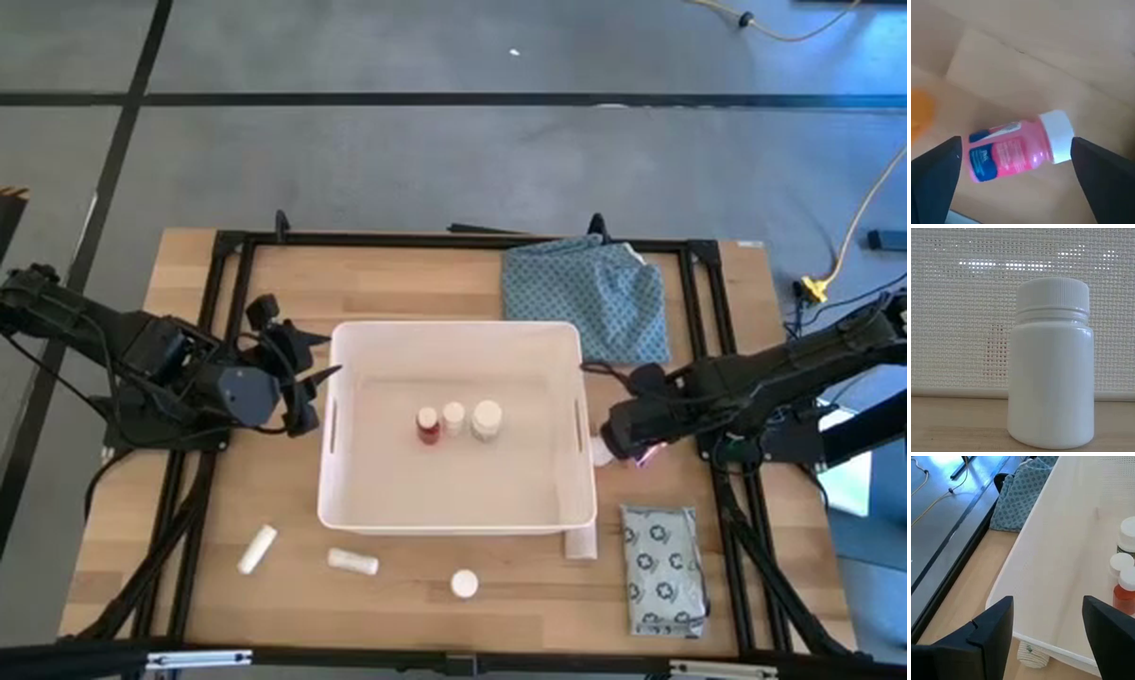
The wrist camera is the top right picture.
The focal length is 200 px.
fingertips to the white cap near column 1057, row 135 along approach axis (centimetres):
2.1
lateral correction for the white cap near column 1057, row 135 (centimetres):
right 2.7
